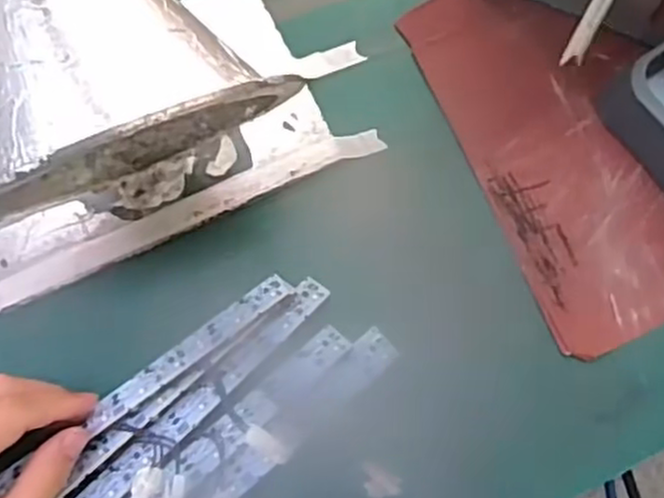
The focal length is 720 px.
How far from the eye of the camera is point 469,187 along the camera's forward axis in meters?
0.455

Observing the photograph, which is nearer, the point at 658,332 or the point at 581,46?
the point at 581,46

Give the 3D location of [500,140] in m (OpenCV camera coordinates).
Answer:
(0.109, -0.069, 0.465)

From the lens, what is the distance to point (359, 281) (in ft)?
1.426

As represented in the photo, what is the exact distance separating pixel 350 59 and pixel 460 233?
13.4cm

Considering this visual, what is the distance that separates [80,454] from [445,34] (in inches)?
13.40

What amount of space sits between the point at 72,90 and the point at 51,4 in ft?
0.117

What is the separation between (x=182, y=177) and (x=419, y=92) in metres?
0.159

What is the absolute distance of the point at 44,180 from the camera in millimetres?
389

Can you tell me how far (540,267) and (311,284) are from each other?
5.58 inches

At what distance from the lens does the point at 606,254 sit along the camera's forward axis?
445 mm

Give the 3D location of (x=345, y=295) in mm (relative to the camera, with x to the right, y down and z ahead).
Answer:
(9, 28, 428)

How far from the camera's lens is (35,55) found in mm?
296

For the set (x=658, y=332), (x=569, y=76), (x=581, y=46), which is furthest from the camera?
(x=569, y=76)

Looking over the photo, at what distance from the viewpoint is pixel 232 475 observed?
39.2 centimetres

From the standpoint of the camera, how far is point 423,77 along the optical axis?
47.5 centimetres

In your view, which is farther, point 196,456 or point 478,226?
point 478,226

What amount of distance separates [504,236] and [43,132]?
271mm

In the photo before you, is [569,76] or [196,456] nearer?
[196,456]

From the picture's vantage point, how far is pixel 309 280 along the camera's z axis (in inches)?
16.76

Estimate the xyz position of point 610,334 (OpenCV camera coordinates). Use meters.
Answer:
(0.170, 0.052, 0.429)

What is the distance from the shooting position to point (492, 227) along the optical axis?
17.60 inches

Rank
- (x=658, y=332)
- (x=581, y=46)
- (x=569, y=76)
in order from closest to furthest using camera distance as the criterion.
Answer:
(x=581, y=46)
(x=658, y=332)
(x=569, y=76)
